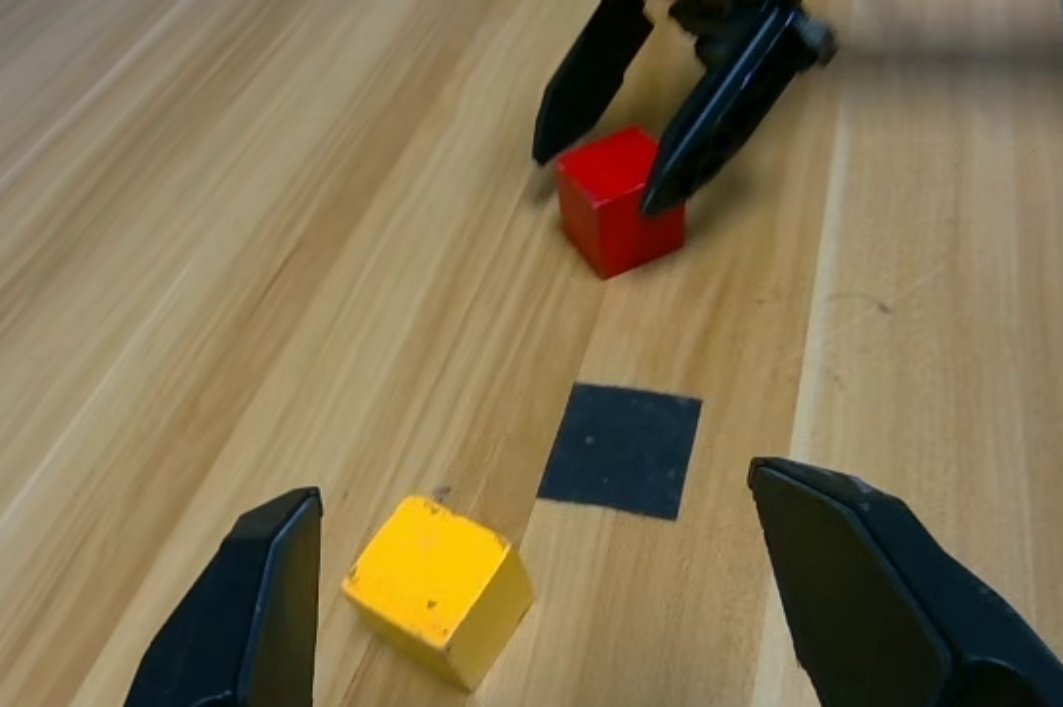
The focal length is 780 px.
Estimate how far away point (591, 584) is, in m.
0.246
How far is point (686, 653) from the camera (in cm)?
22.6
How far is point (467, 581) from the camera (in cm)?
22.2
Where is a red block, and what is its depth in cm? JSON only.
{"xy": [602, 176], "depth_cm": 30.9}
